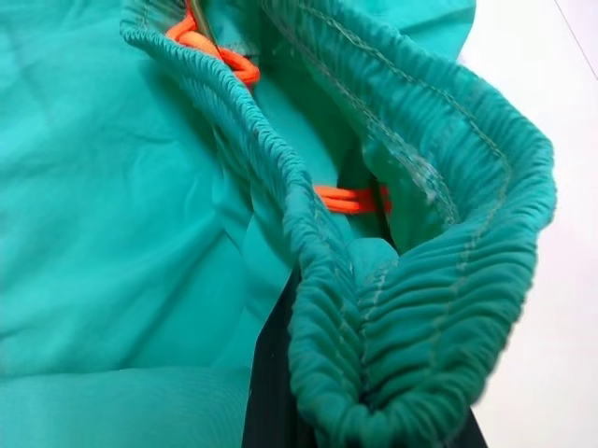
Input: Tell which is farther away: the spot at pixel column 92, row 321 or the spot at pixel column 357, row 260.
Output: The spot at pixel column 92, row 321.
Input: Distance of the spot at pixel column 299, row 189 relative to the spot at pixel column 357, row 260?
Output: 17 mm.
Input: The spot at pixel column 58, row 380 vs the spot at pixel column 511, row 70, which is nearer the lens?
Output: The spot at pixel column 58, row 380.
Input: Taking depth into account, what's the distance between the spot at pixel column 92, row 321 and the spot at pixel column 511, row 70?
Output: 279 mm.
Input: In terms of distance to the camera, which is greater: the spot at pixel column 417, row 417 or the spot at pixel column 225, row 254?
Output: The spot at pixel column 225, row 254.
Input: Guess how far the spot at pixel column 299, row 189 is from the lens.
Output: 71 mm.
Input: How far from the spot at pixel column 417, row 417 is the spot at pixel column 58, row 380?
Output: 110 mm.
